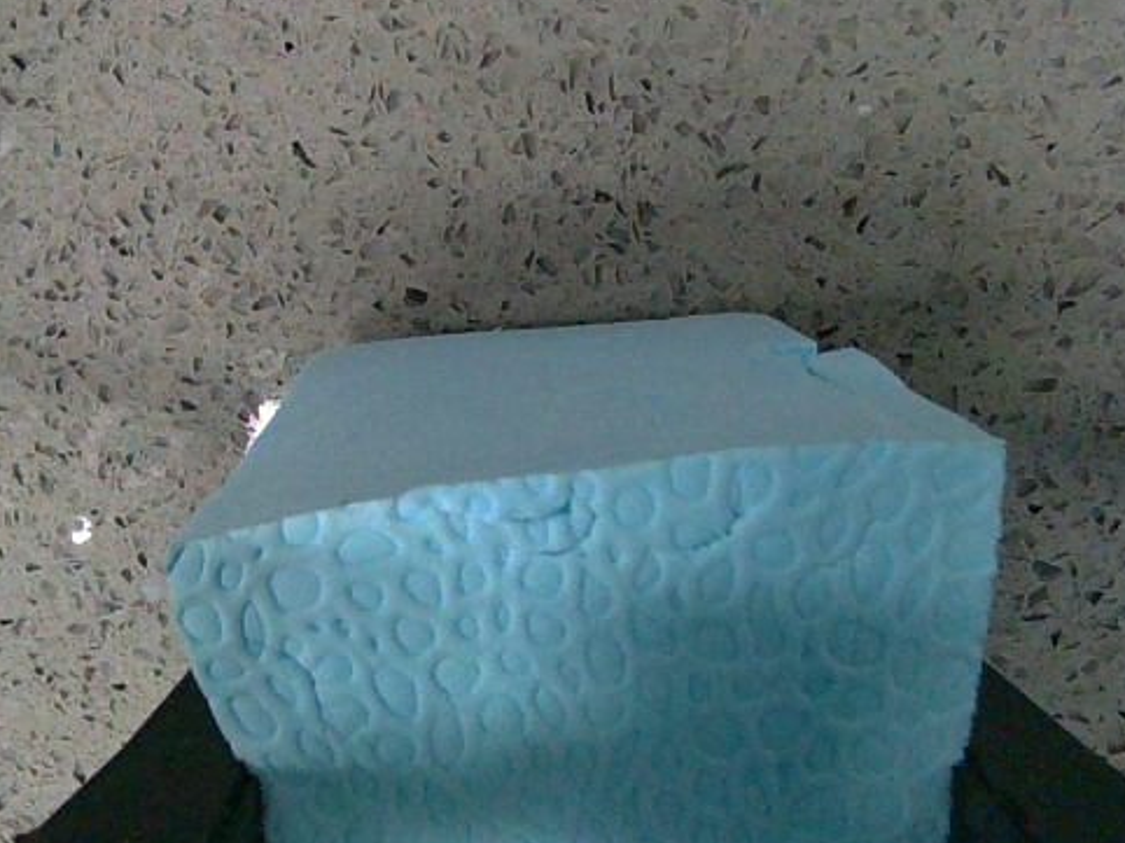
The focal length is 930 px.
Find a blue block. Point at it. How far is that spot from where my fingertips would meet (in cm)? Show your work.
Where the fingertips would meet: at (538, 540), depth ≈ 10.0 cm
Blue block: at (612, 598), depth ≈ 6.4 cm
Forward = object depth − fingertip depth = 6.4 − 10.0 = -3.6 cm
Right of the fingertips ≈ 0.2 cm
Down from the fingertips ≈ -0.4 cm
Distance = √(forward² + right² + down²) = √((-3.6)² + 0.2² + (-0.4)²) = 3.6 cm
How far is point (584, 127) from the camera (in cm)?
11.9
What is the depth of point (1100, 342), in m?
0.115
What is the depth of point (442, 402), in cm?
8.4
